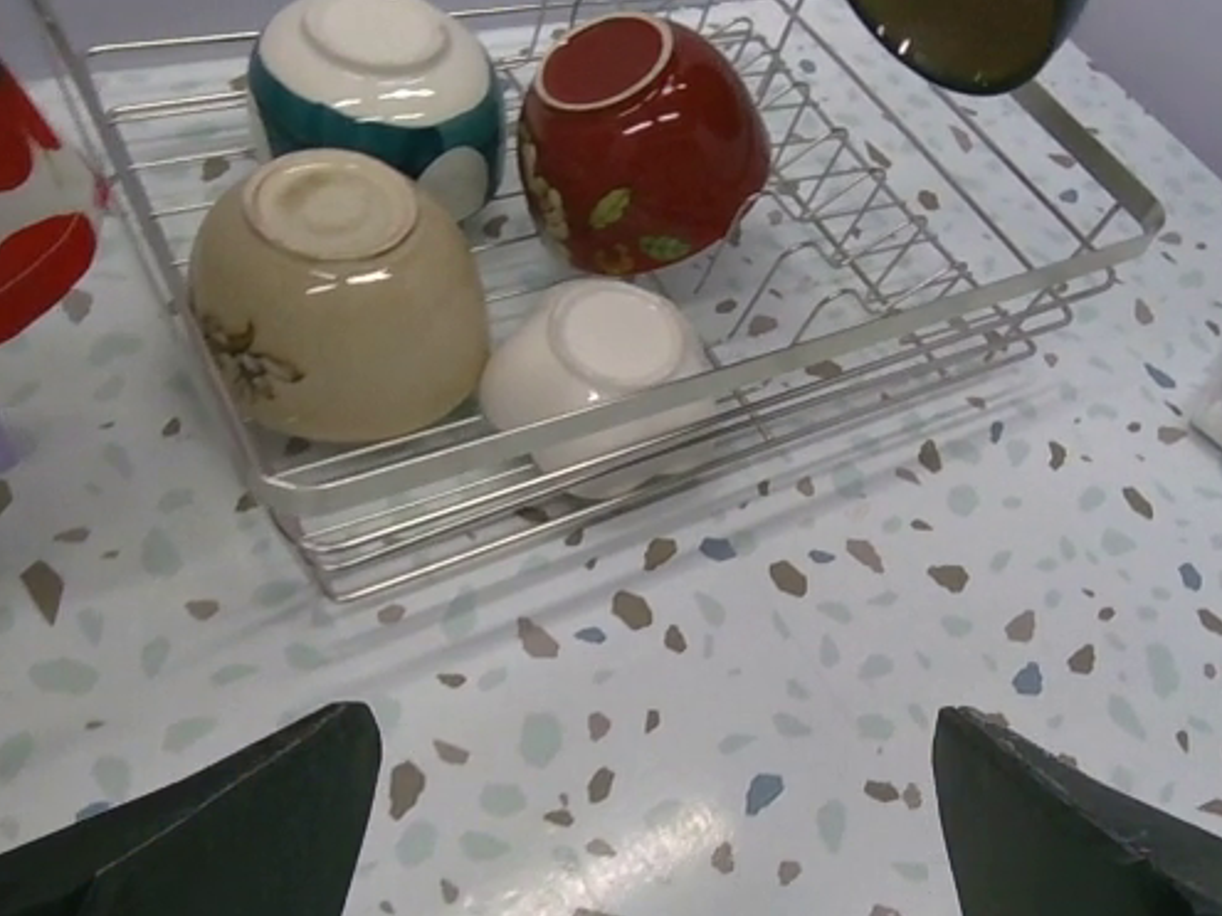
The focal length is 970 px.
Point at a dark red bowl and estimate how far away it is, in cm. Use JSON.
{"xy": [638, 139], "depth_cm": 38.1}
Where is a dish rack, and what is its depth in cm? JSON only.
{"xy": [929, 230], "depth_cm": 56.9}
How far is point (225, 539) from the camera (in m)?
0.363
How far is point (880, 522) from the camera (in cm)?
44.3
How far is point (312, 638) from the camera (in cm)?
35.1
